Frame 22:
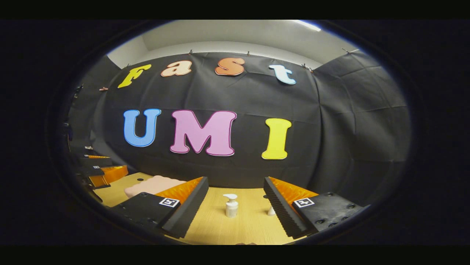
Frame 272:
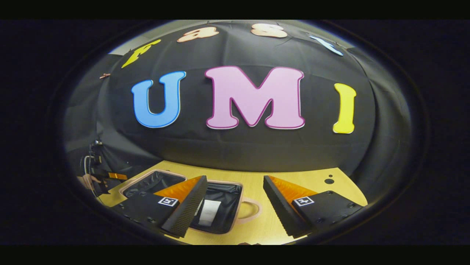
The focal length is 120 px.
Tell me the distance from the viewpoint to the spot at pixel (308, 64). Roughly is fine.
0.34 m
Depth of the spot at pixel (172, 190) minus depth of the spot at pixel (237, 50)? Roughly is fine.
-0.27 m
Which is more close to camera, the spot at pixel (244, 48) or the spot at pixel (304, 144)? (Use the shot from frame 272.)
the spot at pixel (244, 48)
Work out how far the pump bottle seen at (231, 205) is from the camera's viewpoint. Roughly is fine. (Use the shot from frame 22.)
0.37 m
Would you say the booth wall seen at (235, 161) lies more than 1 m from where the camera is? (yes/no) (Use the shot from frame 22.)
no
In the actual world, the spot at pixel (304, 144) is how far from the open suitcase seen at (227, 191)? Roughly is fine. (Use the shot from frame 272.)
0.40 m
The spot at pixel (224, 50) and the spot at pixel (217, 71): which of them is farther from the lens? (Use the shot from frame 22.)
the spot at pixel (224, 50)
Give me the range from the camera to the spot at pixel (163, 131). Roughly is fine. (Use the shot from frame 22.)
0.61 m
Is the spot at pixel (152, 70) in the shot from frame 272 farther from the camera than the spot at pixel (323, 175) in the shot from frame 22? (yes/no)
no
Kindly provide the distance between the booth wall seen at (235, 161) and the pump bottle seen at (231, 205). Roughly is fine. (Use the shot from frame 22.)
0.32 m
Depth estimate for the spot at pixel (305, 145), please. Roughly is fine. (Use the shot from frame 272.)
0.46 m
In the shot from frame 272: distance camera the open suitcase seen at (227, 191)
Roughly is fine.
0.42 m
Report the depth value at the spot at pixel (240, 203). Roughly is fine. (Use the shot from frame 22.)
0.55 m
